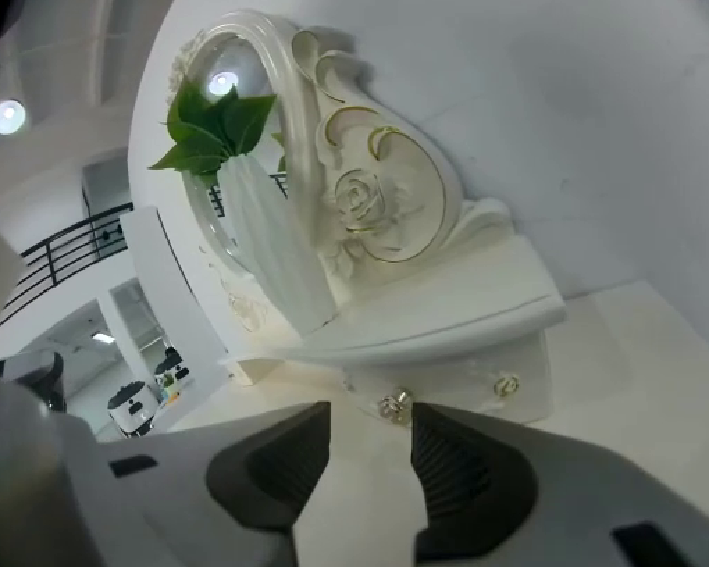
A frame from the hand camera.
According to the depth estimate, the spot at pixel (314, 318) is 0.223 m from the camera.
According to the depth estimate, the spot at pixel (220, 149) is 0.193 m from the camera.
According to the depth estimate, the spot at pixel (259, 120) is 0.214 m from the camera.
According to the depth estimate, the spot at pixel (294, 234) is 0.211 m from the camera.
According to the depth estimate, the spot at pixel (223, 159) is 0.200 m from the camera.
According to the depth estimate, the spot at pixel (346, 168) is 0.218 m from the camera.
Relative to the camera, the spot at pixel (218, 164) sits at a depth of 0.206 m.
